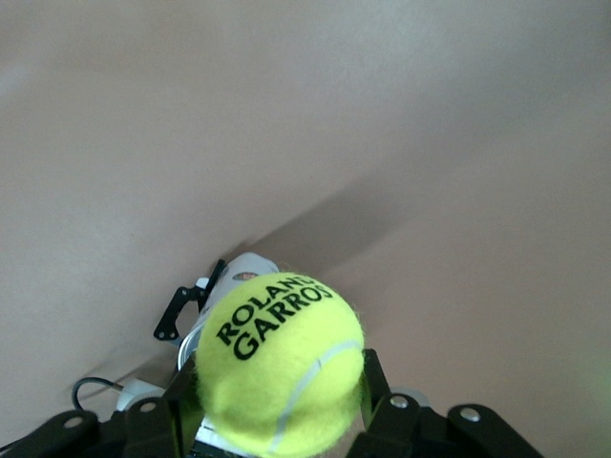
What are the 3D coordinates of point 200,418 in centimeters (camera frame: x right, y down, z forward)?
(-4.0, 7.1, 13.9)

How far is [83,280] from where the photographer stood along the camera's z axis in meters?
0.452

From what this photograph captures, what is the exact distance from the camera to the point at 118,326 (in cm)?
47.0

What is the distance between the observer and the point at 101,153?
41.5 centimetres

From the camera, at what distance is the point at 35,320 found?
46.3 cm

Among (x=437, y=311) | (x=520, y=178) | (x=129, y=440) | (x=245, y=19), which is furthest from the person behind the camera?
(x=437, y=311)

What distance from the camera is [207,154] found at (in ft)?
1.382

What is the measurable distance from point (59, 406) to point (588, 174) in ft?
2.452

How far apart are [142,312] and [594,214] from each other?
583mm

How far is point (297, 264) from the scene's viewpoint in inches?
18.09

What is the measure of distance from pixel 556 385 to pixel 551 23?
471 millimetres

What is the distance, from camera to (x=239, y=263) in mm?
406

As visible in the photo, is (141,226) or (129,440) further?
(141,226)

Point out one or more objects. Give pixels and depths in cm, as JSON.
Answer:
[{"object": "can", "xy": [241, 272], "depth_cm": 37.1}, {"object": "yellow tennis ball", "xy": [280, 361], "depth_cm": 11.8}]

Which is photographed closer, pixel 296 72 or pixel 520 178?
pixel 296 72

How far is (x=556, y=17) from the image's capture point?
40.0 cm

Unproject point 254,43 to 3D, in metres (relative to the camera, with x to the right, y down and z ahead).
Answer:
(-0.057, -0.201, 0.395)

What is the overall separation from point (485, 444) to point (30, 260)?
519 millimetres
